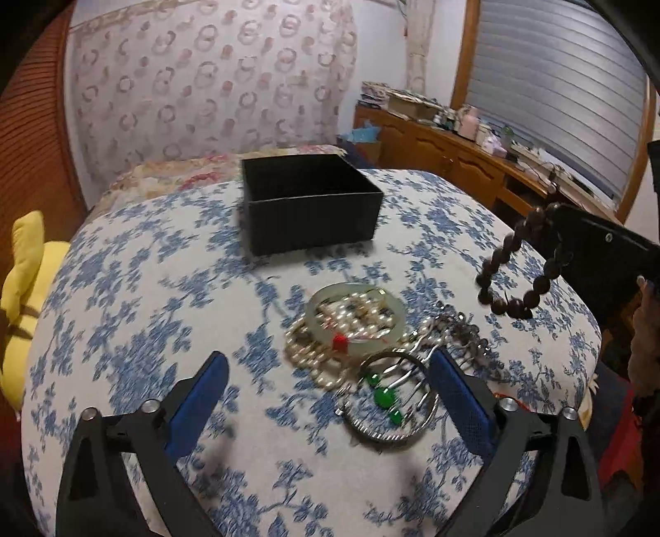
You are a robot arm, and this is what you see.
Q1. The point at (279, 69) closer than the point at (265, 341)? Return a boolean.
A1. false

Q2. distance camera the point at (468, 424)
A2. It's roughly 2.7 inches from the lens.

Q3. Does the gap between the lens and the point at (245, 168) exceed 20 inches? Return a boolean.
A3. false

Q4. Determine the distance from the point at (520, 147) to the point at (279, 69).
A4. About 72.7 inches, straight-line.

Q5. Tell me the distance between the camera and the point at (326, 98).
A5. About 68.6 inches.

